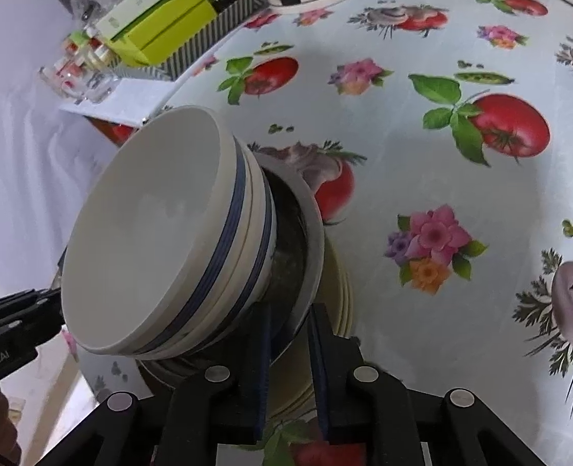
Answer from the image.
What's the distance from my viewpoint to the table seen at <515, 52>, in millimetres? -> About 206 mm.
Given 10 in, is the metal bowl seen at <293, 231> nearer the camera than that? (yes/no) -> Yes.
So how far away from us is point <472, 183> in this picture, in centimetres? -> About 17.8 cm.
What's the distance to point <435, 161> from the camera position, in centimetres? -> About 19.5 cm.
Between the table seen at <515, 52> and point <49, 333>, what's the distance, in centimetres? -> About 41.5 cm.
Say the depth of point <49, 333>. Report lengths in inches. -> About 4.7 in.
